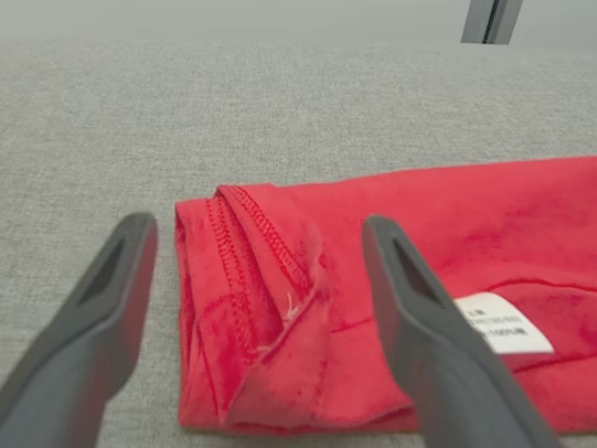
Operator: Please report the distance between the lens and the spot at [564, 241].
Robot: 0.195 m.
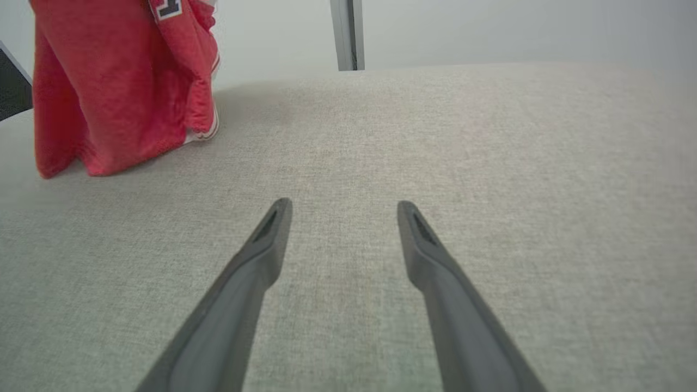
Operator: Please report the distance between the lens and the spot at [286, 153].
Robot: 0.212 m.
